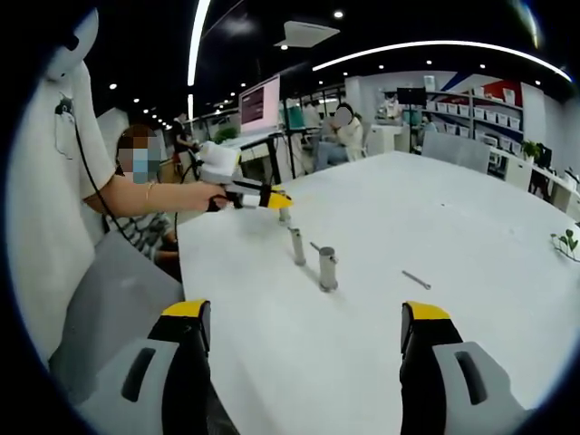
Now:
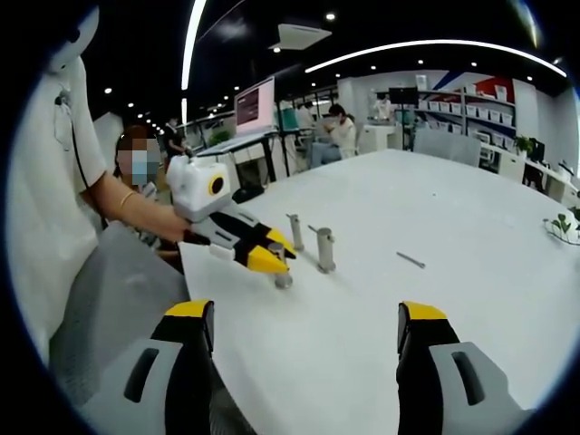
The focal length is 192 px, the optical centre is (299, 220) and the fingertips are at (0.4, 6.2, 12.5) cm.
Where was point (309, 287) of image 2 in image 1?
[310, 305]
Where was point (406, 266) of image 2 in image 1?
[411, 285]
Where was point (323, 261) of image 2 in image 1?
[325, 280]
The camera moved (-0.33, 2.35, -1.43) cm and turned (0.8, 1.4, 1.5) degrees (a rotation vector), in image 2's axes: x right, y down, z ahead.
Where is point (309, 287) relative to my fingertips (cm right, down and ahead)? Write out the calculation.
Same point in image 1: (310, 305)
Lens distortion: too large to triangulate
Estimated depth ≈ 24.8 cm
Right of the camera ≈ 1.3 cm
Down from the camera ≈ 9.2 cm
From the fingertips = (right, down, depth) − fingertips = (1.3, 9.2, 24.8) − (0.4, 6.2, 12.5) = (0.9, 3.0, 12.3) cm
Would the fingertips close on that exact spot? no
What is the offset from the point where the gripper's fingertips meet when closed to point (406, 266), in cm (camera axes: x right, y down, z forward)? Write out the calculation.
Same point in image 1: (411, 285)
Lens distortion: too large to triangulate
Estimated depth ≈ 24.8 cm
Right of the camera ≈ 15.8 cm
Down from the camera ≈ 6.8 cm
From the fingertips = (right, down, depth) − fingertips = (15.8, 6.8, 24.8) − (0.4, 6.2, 12.5) = (15.4, 0.6, 12.3) cm
Would the fingertips close on that exact spot? no
